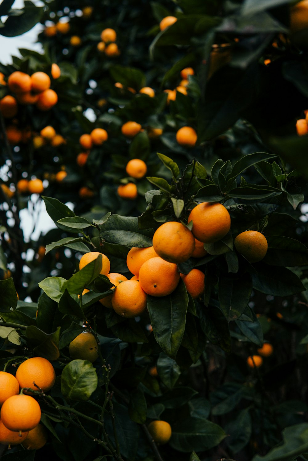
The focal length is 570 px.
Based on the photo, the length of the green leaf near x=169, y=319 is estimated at 11.6 cm.
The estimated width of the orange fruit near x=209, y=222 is 6.0 cm.
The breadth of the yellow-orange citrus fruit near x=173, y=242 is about 6.4 cm.
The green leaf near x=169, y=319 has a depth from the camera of 87.3 cm.
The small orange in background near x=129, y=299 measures 6.1 cm across.
